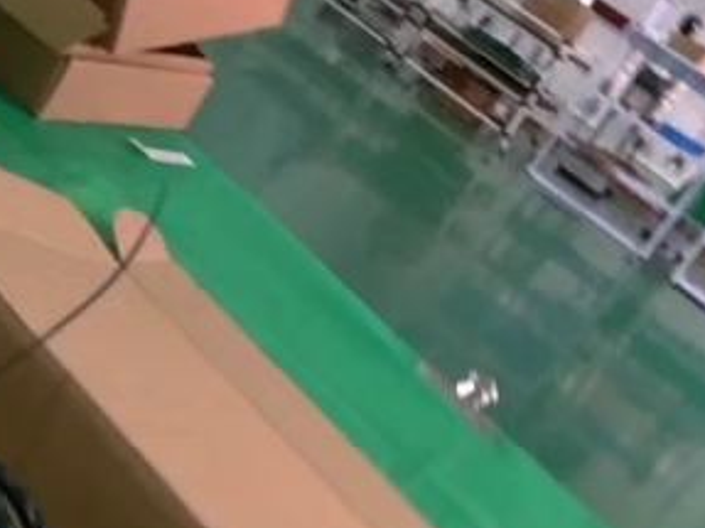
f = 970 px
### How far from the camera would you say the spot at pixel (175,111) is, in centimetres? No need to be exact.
around 80cm

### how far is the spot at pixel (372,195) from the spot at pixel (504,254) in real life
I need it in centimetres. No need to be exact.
around 68cm

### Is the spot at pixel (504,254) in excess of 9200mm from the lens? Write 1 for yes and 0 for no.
0

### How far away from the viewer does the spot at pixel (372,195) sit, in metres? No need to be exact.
around 3.59m

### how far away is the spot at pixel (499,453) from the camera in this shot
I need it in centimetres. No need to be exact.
around 65cm

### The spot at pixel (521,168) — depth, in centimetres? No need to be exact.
around 557cm

